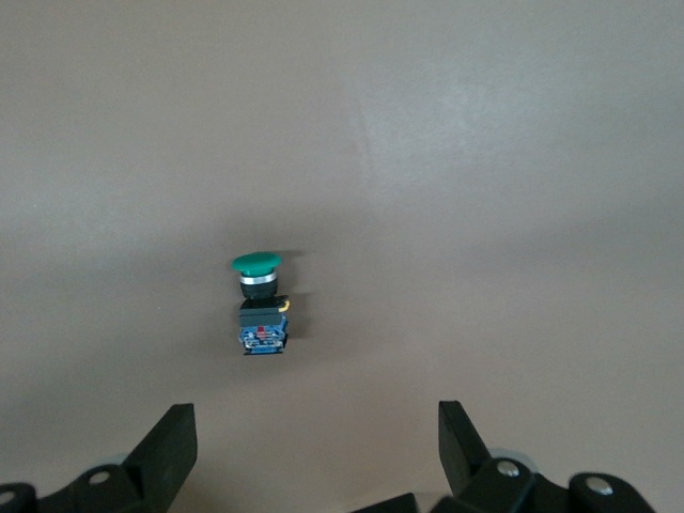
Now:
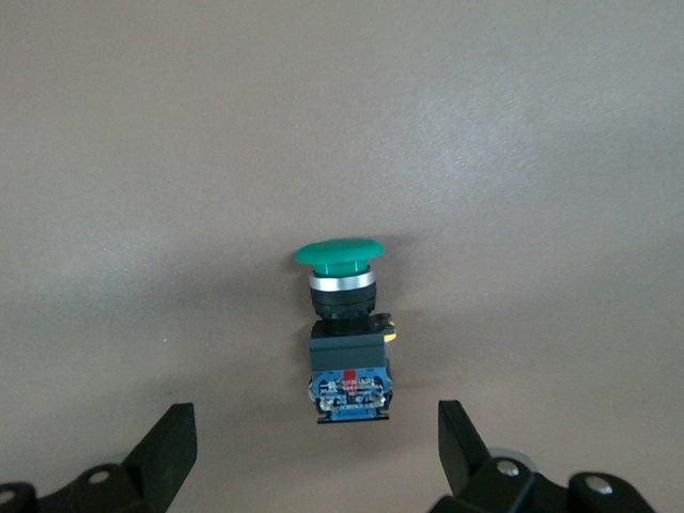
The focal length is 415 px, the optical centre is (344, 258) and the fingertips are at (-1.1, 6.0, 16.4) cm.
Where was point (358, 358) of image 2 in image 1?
[266, 320]
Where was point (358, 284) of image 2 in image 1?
[266, 280]
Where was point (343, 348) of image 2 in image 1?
[258, 315]
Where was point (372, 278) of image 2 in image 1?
[274, 276]
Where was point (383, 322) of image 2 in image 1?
[282, 300]
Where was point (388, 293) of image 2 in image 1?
[285, 283]
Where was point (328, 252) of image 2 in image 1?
[249, 263]
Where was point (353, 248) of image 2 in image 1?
[263, 260]
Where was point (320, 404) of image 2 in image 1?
[245, 344]
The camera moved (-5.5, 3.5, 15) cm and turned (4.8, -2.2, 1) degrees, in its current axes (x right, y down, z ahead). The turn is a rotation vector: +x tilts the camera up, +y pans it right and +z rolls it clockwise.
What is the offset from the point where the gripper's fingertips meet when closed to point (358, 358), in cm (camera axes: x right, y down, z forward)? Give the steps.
Same point in image 1: (266, 320)
Lens distortion: small
With the camera's turn undone = (266, 320) rotated by (-4.8, 2.2, -1) degrees = (283, 357)
Shift in x = 283 - 358 = -75 px
Pixels from centre = 283 - 344 = -61 px
Depth = (focal length * move right - pixels from centre * move ahead) / shift = (415 * (-5.5) - (-61) * 15) / (-75) = (-2282.5 - (-915)) / (-75) = -1367.5 / (-75) = 18.2 cm
Right of the camera = (x - centre x) * depth / focal length = (358 - 344) * 18.2 / 415 = 0.6 cm
Down from the camera = (y - centre y) * depth / focal length = (358 - 258) * 18.2 / 415 = 4.4 cm
From the fingertips = (right, down, depth) - fingertips = (0.6, 4.4, 18.2) - (-1.1, 6.0, 16.4) = (1.7, -1.6, 1.8) cm
Between the fingers? no
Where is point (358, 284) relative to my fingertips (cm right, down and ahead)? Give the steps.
Same point in image 1: (266, 280)
Lens distortion: small
With the camera's turn undone = (266, 280) rotated by (-4.8, 2.2, -1) degrees = (283, 316)
Shift in x = 283 - 358 = -75 px
Pixels from centre = 283 - 344 = -61 px
Depth = (focal length * move right - pixels from centre * move ahead) / shift = (415 * (-5.5) - (-61) * 15) / (-75) = (-2282.5 - (-915)) / (-75) = -1367.5 / (-75) = 18.2 cm
Right of the camera = (x - centre x) * depth / focal length = (358 - 344) * 18.2 / 415 = 0.6 cm
Down from the camera = (y - centre y) * depth / focal length = (284 - 258) * 18.2 / 415 = 1.1 cm
From the fingertips = (right, down, depth) - fingertips = (0.6, 1.1, 18.2) - (-1.1, 6.0, 16.4) = (1.7, -4.9, 1.8) cm
Between the fingers? no
